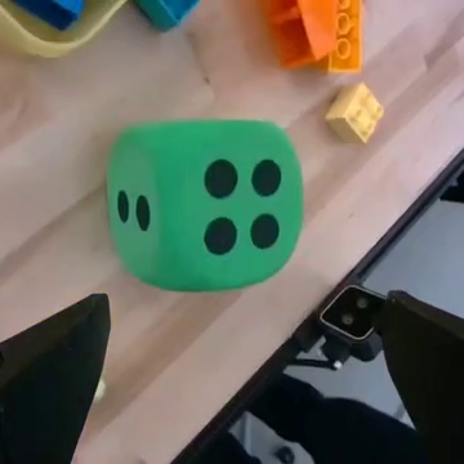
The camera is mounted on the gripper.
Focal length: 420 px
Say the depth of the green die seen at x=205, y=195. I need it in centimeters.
18.1 cm
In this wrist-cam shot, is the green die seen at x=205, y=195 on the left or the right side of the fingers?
Left
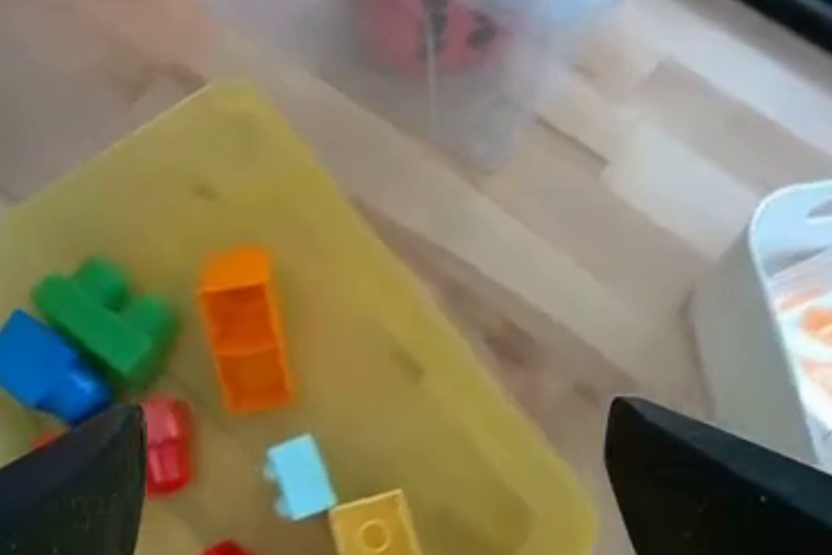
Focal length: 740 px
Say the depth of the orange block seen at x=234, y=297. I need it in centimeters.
33.0 cm
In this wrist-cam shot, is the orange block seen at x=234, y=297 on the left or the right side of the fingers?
Left
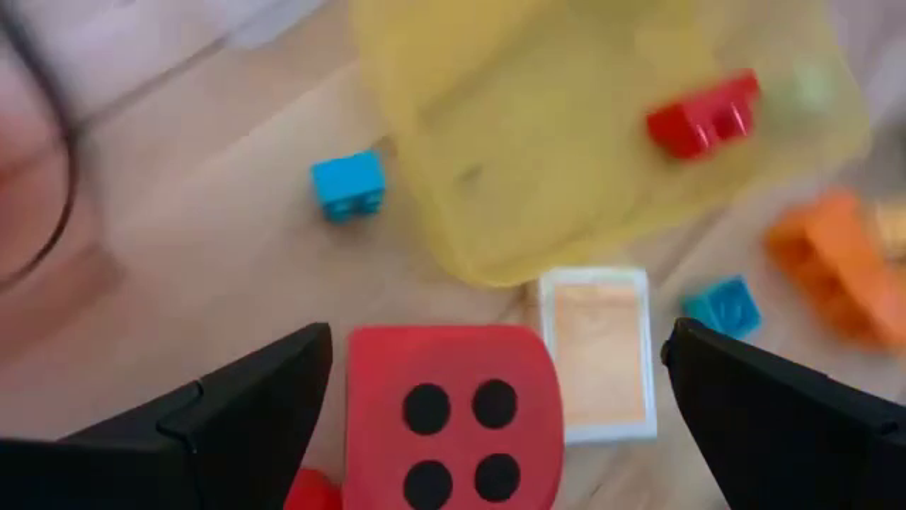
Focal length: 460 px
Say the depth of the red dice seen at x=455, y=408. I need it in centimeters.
15.3 cm
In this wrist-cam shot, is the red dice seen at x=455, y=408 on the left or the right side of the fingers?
Left
